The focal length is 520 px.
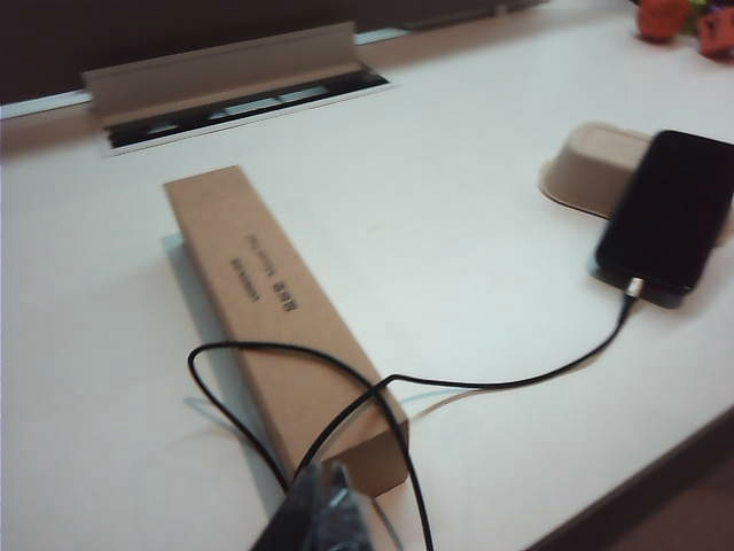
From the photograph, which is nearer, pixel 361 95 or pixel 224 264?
pixel 224 264

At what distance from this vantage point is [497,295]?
0.444 meters

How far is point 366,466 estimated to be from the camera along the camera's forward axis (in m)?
0.289

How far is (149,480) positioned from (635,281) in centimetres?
39.1

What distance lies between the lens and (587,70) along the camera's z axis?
78.6 cm

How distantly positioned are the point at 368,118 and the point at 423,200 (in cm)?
18.6

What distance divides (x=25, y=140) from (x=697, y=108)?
2.803 ft

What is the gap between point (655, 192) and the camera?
467 millimetres

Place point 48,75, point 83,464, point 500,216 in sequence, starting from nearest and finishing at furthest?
point 83,464 < point 500,216 < point 48,75

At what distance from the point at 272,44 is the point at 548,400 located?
23.73 inches

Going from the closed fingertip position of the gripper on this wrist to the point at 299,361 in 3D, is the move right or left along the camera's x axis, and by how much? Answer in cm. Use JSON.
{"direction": "left", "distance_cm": 3.6}

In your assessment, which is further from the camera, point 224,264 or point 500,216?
point 500,216

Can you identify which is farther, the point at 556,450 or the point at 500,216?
the point at 500,216

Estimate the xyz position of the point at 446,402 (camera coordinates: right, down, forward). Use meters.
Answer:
(0.049, 0.088, 0.367)

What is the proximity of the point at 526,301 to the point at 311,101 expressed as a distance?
42.7 centimetres

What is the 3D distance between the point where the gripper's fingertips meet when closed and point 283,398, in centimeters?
20.1

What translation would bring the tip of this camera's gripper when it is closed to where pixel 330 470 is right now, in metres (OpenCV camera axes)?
(-0.015, 0.062, 0.176)

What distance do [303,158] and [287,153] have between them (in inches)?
0.91

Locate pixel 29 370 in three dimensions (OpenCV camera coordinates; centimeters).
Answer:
(-25.4, 6.8, 38.2)

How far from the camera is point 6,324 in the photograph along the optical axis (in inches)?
16.30

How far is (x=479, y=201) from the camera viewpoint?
0.543 metres

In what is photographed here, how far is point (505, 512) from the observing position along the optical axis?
0.312m

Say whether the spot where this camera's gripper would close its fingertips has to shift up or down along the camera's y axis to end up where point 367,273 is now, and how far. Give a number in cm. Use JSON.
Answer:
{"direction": "up", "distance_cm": 4.1}

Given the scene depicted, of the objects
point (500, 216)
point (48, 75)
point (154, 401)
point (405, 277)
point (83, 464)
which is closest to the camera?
point (83, 464)

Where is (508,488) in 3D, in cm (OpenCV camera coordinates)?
(8.1, 13.0, 32.3)

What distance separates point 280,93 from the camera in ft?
2.367

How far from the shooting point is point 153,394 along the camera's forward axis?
36.8cm
